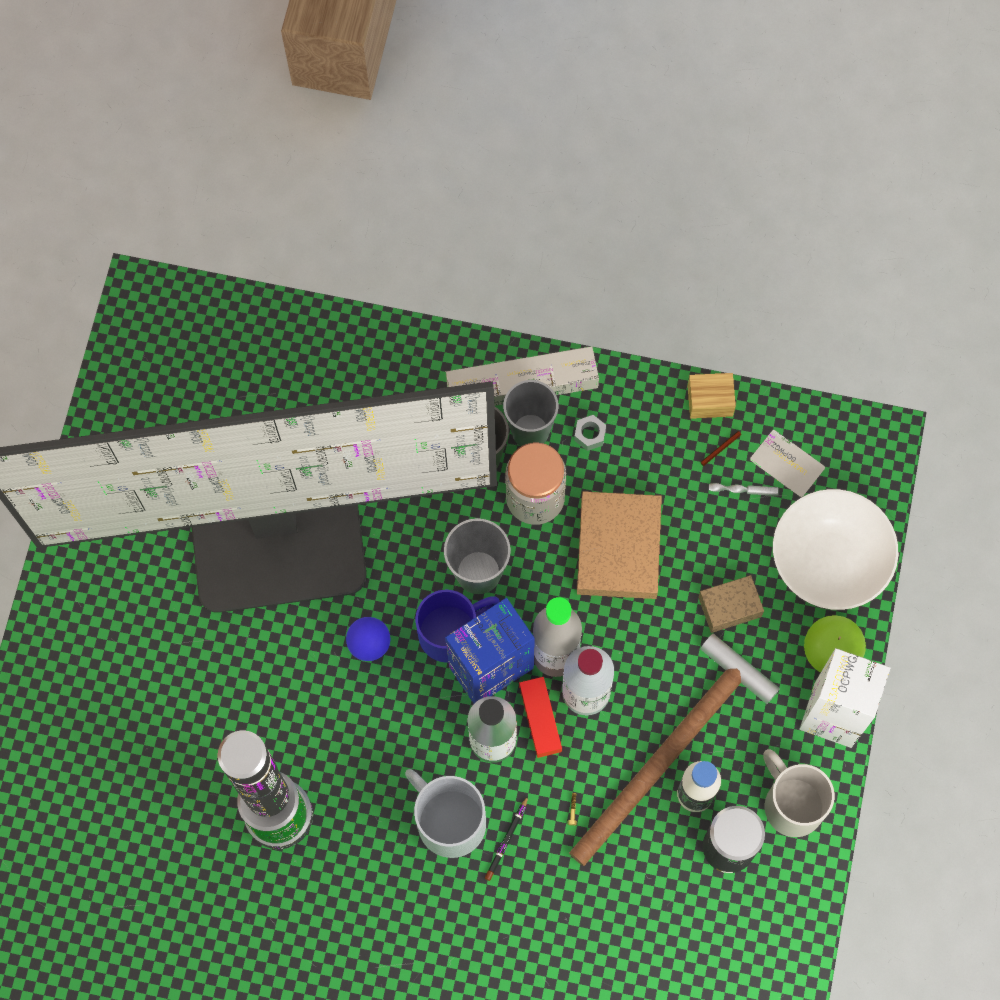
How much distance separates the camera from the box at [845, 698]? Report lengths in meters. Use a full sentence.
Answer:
The distance from the camera to the box at [845, 698] is 2.62 m.
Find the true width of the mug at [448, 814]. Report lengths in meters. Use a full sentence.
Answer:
The width across the mug at [448, 814] works out to 0.09 m.
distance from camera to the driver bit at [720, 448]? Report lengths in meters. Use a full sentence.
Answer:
Along the camera's viewing axis, the driver bit at [720, 448] is 2.91 m out.
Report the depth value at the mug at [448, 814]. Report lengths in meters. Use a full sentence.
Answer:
From where the picture was taken, the mug at [448, 814] is about 2.77 m away.
